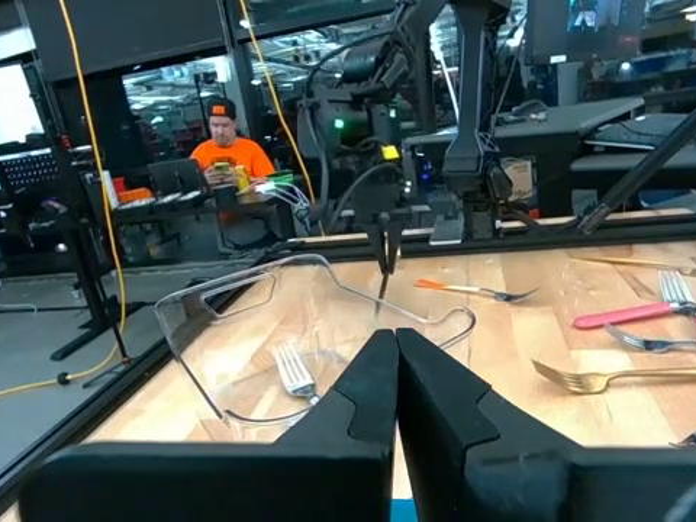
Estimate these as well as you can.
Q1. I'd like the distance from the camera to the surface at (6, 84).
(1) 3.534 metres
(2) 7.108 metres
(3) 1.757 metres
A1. 1

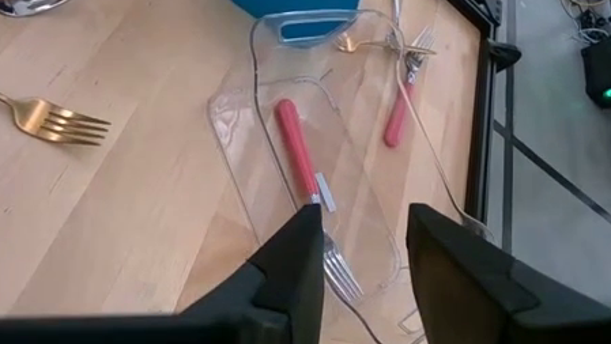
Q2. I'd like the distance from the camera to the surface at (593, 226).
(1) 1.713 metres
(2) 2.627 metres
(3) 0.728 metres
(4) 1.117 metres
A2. 2

